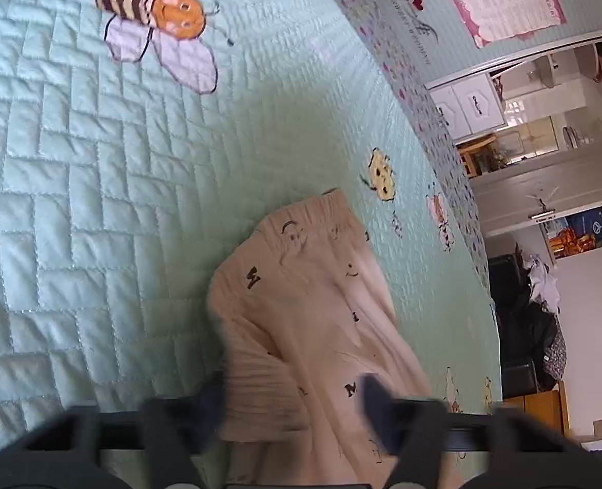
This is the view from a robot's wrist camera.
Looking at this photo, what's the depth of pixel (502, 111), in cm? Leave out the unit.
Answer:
216.0
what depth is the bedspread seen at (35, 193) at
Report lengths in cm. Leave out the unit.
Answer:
12.8
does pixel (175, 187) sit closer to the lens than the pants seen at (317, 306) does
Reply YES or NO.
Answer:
YES.
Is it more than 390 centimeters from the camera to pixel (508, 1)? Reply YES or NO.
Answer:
NO.
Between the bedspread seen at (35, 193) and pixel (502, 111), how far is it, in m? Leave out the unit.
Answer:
2.623
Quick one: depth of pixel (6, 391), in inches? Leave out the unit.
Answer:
3.8
